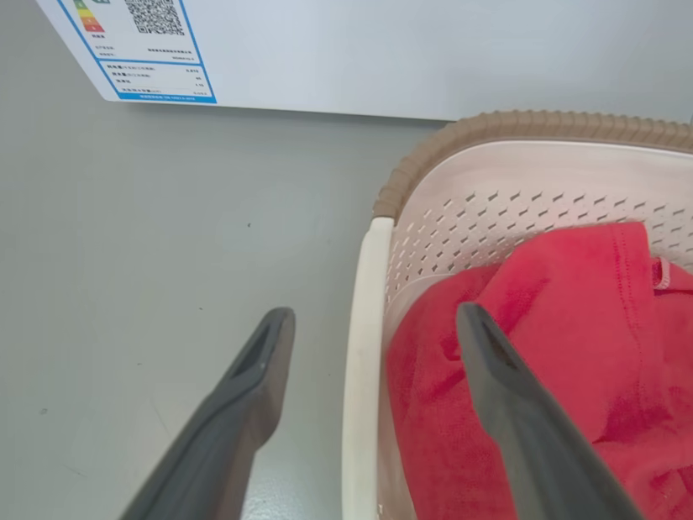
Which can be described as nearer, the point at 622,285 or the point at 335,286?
the point at 622,285

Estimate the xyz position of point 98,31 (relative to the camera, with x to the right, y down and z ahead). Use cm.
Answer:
(-16.3, -15.1, 29.0)

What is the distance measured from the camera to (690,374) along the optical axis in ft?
0.744

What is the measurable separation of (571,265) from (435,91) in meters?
0.163

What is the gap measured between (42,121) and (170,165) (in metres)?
0.124

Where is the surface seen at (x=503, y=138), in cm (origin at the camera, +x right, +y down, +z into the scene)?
(7.5, -5.8, 19.5)

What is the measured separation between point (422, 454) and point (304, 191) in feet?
0.762

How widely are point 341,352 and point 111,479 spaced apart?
7.05 inches

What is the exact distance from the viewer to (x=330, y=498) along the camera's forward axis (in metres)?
0.280

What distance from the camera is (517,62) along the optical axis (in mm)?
276

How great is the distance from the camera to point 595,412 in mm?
195

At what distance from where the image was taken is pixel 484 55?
10.76 inches

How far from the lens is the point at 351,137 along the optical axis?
376 millimetres

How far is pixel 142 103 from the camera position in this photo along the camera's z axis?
1.280 ft

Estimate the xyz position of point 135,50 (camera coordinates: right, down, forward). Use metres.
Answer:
(-0.145, -0.145, 0.304)

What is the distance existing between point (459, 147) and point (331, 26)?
13.1 centimetres

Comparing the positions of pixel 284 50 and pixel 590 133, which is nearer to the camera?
pixel 590 133

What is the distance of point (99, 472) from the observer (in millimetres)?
286

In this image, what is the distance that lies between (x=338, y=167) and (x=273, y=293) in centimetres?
12.4

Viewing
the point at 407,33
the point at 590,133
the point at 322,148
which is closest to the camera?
the point at 590,133

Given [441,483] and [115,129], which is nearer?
[441,483]

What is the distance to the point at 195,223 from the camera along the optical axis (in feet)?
1.157

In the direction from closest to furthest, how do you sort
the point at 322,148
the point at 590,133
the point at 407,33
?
the point at 590,133 → the point at 407,33 → the point at 322,148
